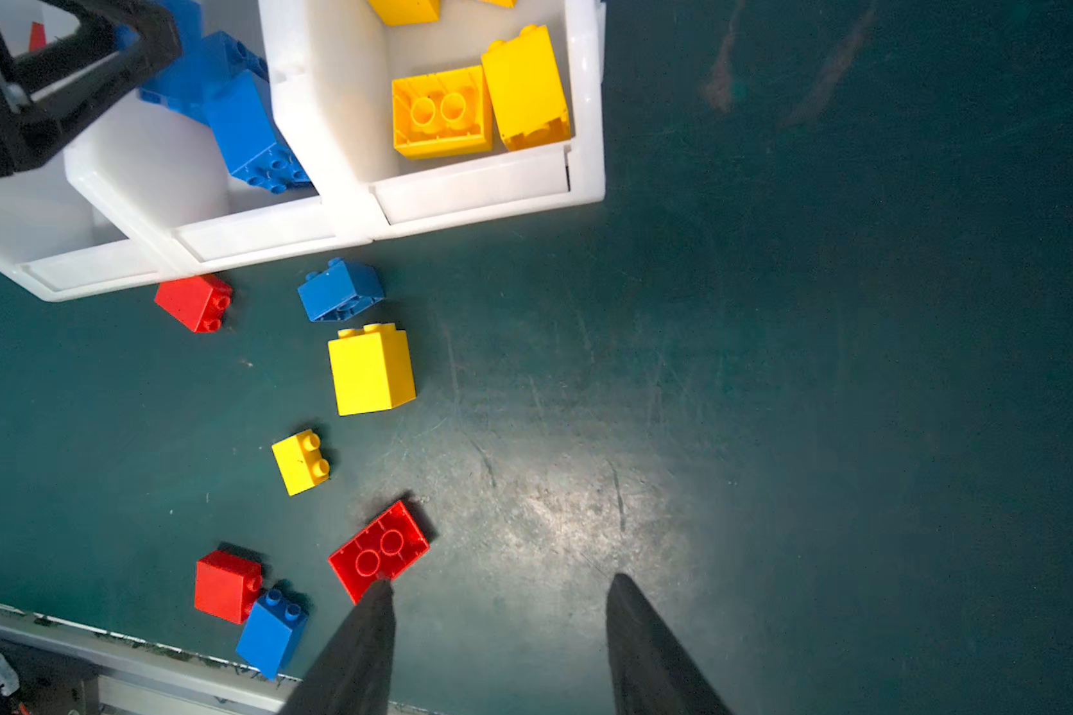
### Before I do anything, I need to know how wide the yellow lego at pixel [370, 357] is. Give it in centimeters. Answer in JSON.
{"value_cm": 4.2}

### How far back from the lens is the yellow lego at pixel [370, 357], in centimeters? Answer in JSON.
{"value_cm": 23.1}

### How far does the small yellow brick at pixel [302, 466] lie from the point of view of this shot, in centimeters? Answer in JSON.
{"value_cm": 26.4}

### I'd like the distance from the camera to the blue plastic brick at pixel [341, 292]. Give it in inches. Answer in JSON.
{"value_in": 9.1}

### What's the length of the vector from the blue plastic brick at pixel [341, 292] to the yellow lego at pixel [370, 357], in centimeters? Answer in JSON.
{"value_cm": 3.6}

